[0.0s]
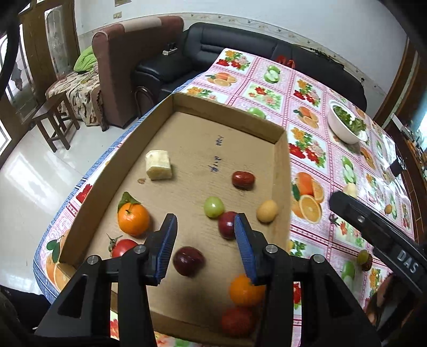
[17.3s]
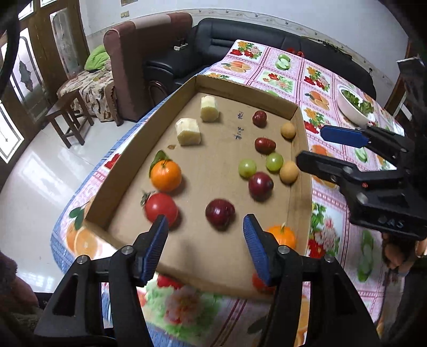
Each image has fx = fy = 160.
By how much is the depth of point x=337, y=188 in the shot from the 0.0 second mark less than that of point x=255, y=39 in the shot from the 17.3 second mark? 0.770 m
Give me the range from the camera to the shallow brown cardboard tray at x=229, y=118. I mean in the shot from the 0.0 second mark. 0.265 m
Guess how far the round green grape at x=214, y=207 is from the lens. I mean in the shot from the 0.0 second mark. 0.171 m
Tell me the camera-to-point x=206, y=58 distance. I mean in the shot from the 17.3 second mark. 1.218 m
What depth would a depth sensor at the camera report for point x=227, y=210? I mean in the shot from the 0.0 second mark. 0.190 m
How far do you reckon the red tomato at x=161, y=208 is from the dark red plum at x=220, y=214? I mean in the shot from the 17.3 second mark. 0.054 m
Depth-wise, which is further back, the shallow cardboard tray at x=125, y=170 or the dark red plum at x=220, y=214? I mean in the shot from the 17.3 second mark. the shallow cardboard tray
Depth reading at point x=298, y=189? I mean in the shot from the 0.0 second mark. 0.226 m
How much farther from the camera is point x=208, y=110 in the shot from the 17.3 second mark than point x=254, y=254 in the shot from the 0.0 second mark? 0.152 m
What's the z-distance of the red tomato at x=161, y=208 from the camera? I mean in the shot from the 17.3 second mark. 0.142 m
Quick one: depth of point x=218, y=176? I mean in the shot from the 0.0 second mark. 0.215 m
